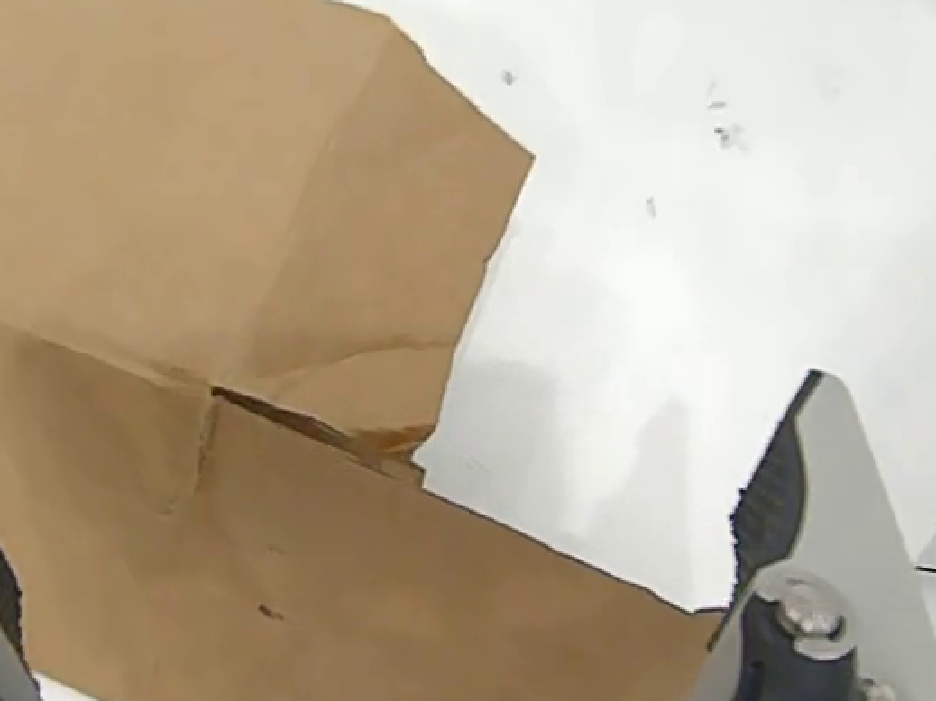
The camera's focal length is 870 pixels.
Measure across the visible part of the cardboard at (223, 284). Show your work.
Actual size ~ 14.2 cm
Endpoints: (63, 681), (336, 6)
Size in pixels = sqrt((336 - 63)**2 + (681 - 6)**2) = 728 px
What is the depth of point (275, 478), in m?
0.14
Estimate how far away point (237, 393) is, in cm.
13.9
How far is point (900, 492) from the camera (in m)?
0.19
